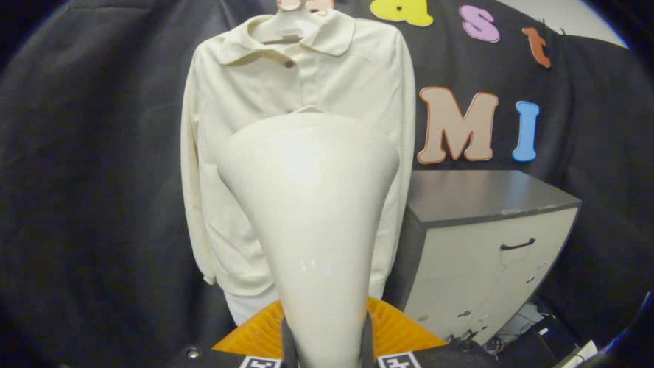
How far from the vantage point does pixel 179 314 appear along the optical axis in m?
0.512

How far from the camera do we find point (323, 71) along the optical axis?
1.139 feet

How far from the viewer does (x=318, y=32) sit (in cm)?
32.1

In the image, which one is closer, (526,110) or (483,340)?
(483,340)

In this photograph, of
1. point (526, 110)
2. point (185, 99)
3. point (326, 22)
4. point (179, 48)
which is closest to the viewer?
point (326, 22)

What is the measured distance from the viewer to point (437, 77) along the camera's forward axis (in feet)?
2.322

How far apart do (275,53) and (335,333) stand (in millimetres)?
407

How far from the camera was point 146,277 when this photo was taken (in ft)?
1.528

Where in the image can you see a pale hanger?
(292, 20)

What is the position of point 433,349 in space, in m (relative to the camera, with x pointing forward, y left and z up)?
(0.062, -0.040, -0.070)

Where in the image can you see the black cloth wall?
(96, 145)

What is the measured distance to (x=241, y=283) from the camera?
16.44 inches

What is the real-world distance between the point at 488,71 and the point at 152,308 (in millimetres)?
1470

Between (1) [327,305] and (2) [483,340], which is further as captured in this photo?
(2) [483,340]

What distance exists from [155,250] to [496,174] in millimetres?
1033

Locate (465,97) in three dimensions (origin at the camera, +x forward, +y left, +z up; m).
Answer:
(0.729, -0.505, 0.376)

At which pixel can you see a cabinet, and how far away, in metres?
[487,241], 0.385 metres

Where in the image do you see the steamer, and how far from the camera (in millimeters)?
(310, 218), 108 millimeters

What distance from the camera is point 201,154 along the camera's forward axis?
15.14 inches

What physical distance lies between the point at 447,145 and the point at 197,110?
2.604ft

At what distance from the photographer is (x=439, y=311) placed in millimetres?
457

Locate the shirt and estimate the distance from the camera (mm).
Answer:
(295, 93), 358 mm
